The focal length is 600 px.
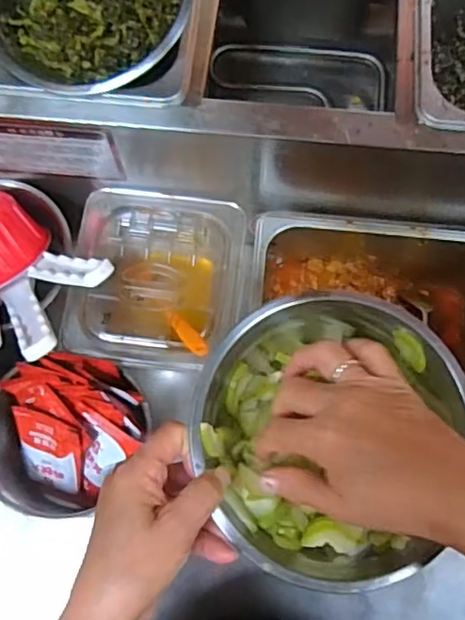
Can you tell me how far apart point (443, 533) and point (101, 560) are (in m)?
0.180

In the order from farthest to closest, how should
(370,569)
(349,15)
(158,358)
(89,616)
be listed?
(349,15)
(158,358)
(370,569)
(89,616)

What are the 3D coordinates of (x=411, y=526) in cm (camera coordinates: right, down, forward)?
(9.3, 11.2, 30.8)

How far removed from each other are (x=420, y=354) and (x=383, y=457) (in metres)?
0.116

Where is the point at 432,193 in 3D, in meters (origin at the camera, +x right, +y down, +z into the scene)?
(0.205, -0.120, 0.621)

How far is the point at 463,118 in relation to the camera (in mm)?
488

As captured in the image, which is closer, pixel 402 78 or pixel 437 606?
pixel 402 78

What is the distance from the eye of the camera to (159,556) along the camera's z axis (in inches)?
12.69

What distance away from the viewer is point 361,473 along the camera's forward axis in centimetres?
32.0

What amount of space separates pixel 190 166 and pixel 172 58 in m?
0.128

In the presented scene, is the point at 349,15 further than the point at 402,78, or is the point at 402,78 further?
the point at 349,15

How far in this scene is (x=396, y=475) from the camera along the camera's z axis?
315mm

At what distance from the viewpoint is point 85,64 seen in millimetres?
501

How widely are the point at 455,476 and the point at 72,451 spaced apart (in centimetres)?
36.0

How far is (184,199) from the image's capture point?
0.598 metres

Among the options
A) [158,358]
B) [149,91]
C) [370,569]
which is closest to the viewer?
[370,569]

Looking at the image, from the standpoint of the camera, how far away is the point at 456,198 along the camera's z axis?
622mm

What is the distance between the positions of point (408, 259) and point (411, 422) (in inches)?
14.61

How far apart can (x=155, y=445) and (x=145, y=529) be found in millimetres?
50

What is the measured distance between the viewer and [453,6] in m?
0.560

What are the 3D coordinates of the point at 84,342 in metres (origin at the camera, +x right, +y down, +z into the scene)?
(-0.138, 0.031, 0.561)

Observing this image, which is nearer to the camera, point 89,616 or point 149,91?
point 89,616

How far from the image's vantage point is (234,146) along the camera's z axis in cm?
60.6
